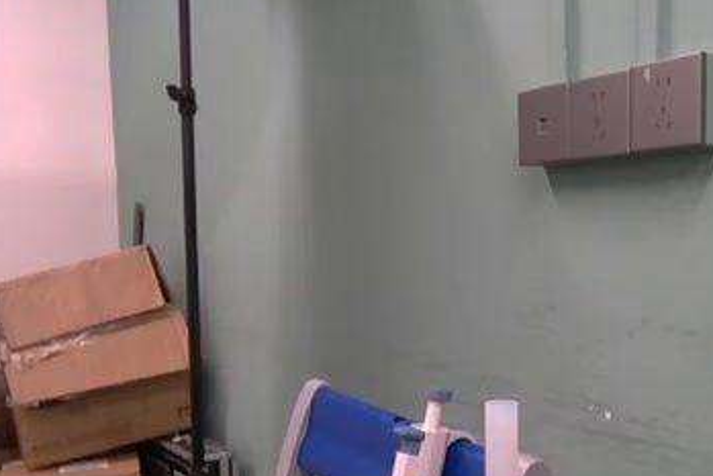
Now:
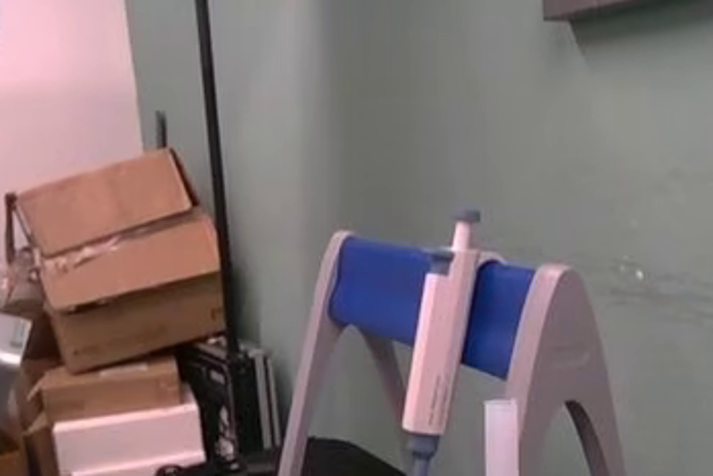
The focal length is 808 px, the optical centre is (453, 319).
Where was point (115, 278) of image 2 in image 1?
[82, 374]
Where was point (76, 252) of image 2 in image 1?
[43, 346]
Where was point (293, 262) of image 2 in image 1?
[263, 366]
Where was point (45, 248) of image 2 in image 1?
[12, 341]
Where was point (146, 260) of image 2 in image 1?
[114, 356]
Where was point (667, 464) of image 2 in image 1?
out of view
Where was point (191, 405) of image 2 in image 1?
out of view
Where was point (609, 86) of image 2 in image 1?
[581, 232]
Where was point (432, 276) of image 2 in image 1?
[402, 456]
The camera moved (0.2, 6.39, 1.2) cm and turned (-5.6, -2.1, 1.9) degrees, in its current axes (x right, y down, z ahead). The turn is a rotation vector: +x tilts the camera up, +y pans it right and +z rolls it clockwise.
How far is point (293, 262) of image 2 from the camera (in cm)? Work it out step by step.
In image 1: (263, 366)
Lens distortion: small
Without the rotation = (263, 366) rotated by (5.6, 2.1, -1.9) degrees = (295, 293)
Disparity in y = 293 − 262 = 31 px
Pixels from centre = 293 − 319 = -26 px
Depth = (focal length × move down − pixels from centre × move ahead) ÷ disparity = (808 × 6.39 − (-26) × 1.2) ÷ 31 = (5163.12 − (-31.2)) ÷ 31 = 5194.32 ÷ 31 = 167.6 cm
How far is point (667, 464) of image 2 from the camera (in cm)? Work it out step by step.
In image 1: out of view, so can't triangulate
Estimated depth ≈ 91.2 cm
